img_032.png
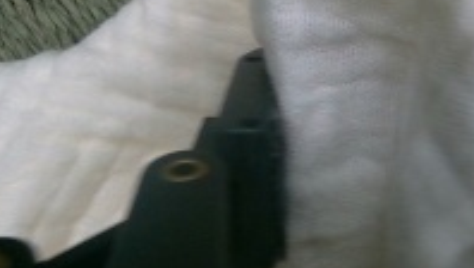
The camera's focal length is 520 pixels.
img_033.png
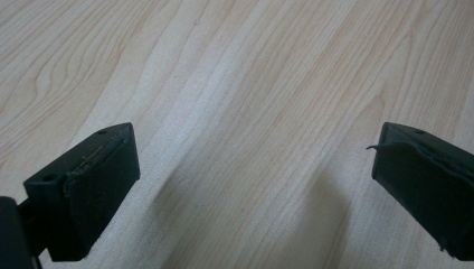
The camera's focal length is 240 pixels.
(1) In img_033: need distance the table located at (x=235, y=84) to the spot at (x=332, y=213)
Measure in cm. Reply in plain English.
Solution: That's roughly 7.9 cm.
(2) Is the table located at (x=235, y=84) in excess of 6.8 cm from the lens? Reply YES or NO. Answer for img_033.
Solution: YES.
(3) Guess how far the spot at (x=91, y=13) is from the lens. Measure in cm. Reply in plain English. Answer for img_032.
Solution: Somewhere near 13.4 cm.
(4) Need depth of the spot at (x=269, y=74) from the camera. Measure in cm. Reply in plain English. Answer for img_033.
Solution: It's 13.3 cm away.
